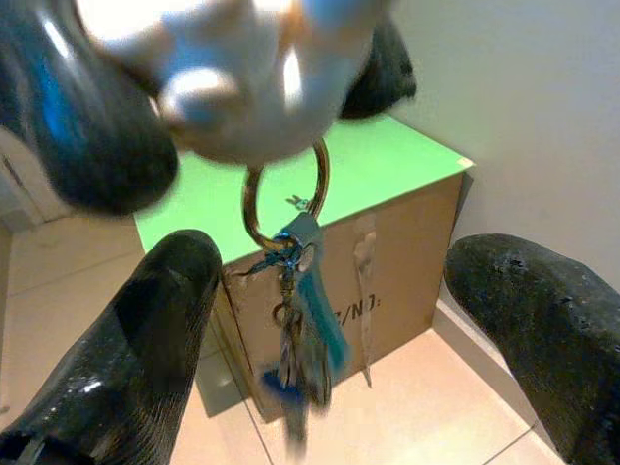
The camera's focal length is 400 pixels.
which one is more distant the spot at <527, 445> or the spot at <227, 290> Probably the spot at <527, 445>.
which one is more distant the spot at <135, 400> or the spot at <229, 376> Probably the spot at <229, 376>.
which one is more distant the spot at <69, 394> or the spot at <256, 456> Probably the spot at <256, 456>.
What's the distance from my viewpoint to the spot at <496, 447> in cm? Roughly 81.1 cm from the viewpoint.
What is the direct line distance between the spot at <227, 290> and the spot at <496, 447> in cm? Estimated: 64.7 cm.
